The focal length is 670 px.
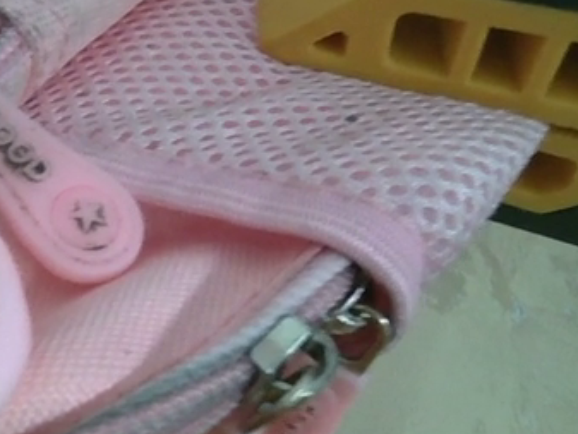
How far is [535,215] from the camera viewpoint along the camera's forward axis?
0.103 meters

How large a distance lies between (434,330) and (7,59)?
0.866ft

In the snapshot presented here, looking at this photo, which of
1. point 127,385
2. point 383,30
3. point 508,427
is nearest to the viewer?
point 127,385

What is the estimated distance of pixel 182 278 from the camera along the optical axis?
0.223ft

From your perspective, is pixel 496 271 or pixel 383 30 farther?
pixel 496 271

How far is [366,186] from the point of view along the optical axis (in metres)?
0.074

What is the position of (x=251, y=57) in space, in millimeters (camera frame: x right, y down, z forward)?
(-5, -21, 91)

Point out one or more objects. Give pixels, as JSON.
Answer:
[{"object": "mesh pocket", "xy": [249, 83]}]

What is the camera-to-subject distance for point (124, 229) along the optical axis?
6.8 centimetres

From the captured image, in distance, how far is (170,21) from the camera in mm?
94

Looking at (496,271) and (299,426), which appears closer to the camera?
(299,426)

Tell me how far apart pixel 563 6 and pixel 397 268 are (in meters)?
0.034

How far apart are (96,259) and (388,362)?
23.2 centimetres

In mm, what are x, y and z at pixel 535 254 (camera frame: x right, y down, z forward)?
(143, 23, 405)

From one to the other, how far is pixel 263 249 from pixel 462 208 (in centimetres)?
2.3

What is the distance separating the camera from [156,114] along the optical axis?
0.268 feet

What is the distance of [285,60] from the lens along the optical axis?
0.090 metres

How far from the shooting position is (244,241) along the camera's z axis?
72 millimetres
